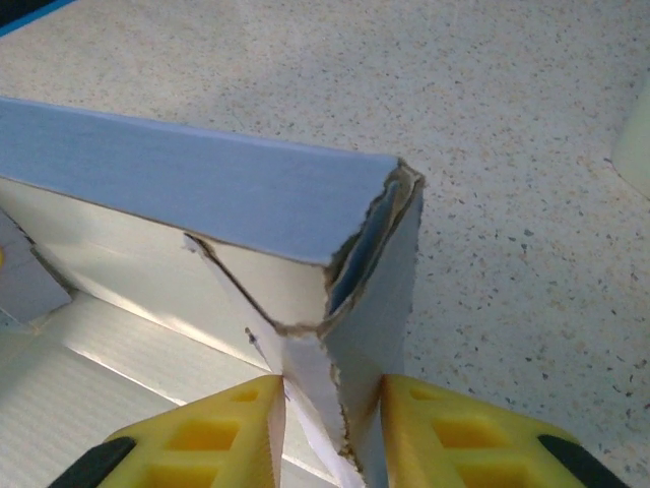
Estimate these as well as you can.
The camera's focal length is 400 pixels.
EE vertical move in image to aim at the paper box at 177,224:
Up.
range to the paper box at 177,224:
69 millimeters.
